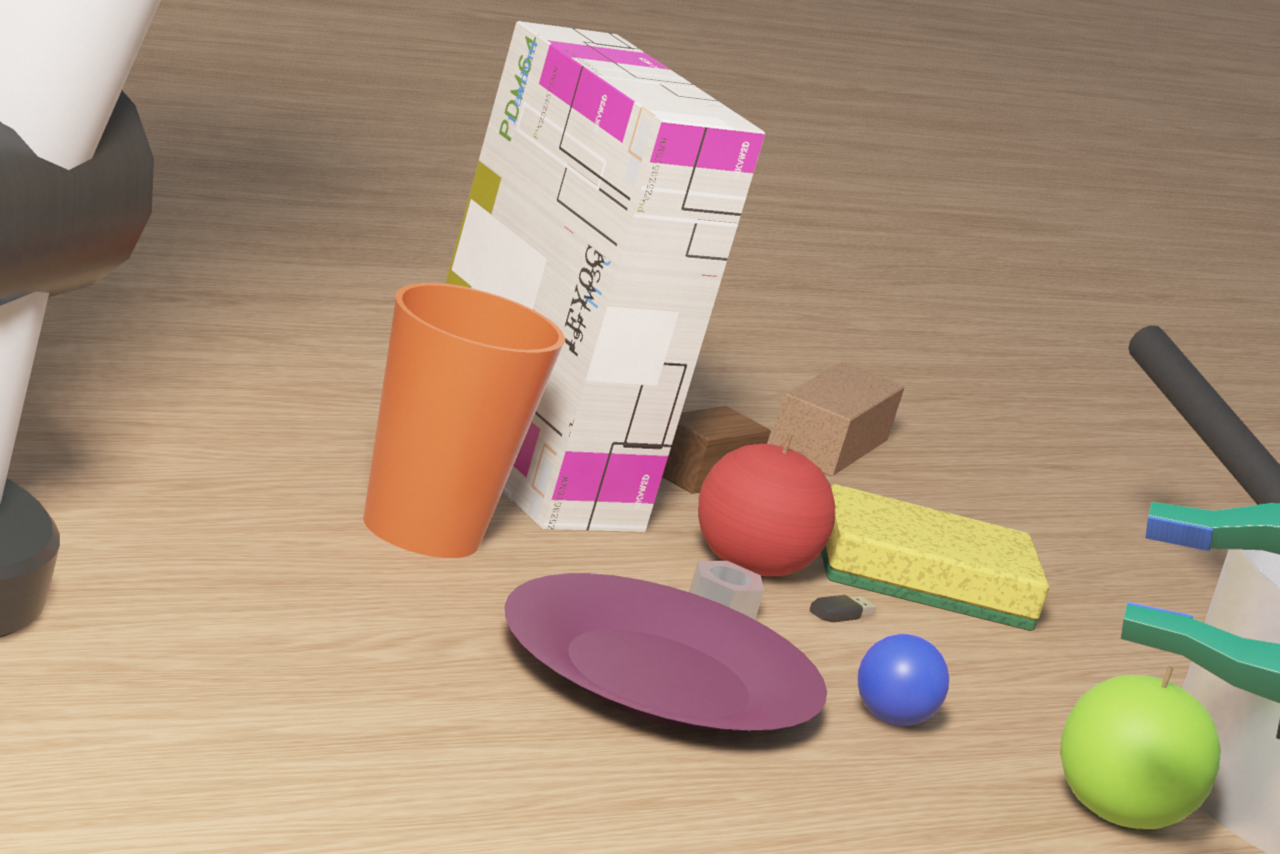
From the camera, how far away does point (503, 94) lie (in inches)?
67.26

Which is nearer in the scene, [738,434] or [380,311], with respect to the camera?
[738,434]

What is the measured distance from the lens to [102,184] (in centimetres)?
134.2

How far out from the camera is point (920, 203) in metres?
2.498

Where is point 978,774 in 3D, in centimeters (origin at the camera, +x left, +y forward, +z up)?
(-15.5, 152.8, -15.9)

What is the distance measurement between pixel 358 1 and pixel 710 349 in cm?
70.2

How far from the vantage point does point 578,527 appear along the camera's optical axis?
1672 mm

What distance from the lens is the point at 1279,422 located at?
221.3 cm

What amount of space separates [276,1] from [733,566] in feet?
3.355

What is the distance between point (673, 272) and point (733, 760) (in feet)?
0.916

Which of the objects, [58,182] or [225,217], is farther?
[225,217]

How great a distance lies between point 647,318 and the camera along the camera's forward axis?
163.8cm

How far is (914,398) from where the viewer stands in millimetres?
2038

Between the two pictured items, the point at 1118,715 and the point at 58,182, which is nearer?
the point at 58,182

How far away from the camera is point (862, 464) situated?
1.893m

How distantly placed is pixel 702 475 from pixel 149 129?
0.537m

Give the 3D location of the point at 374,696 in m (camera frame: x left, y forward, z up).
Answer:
(0.114, 1.426, -0.115)

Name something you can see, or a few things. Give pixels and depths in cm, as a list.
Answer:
- box (604,257): 162.6 cm
- cup (453,414): 155.5 cm
